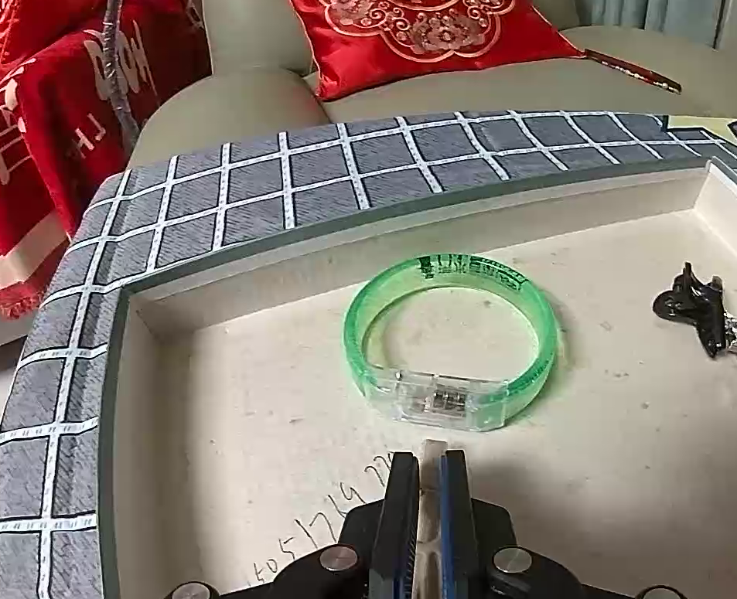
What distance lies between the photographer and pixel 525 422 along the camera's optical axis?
14.6 cm

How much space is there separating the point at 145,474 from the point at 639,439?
6.54 inches

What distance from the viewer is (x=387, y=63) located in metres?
0.612

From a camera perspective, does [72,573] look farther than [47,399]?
No

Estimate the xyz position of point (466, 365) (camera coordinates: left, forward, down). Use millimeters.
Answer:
(-35, 165, 23)

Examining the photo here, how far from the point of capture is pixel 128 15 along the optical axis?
801mm

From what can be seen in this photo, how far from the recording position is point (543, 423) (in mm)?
145

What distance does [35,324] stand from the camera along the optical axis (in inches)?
8.37

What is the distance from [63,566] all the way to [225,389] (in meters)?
0.097

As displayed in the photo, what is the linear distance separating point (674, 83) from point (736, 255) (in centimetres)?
50.7

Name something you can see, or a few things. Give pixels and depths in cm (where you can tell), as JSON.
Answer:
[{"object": "checked cloth", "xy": [42, 510], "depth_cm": 14.4}, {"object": "shallow cream tray", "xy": [699, 495], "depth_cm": 11.7}, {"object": "green translucent bracelet", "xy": [537, 309]}]

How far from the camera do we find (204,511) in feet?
0.455

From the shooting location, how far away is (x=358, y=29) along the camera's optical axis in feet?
2.015

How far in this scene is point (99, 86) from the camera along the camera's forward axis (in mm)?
618

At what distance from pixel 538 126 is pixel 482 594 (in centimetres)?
30.2

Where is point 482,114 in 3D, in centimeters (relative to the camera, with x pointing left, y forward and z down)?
(-7.6, 30.9, -13.1)

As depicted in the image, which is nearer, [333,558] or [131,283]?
[333,558]

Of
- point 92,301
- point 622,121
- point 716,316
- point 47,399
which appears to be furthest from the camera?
point 622,121
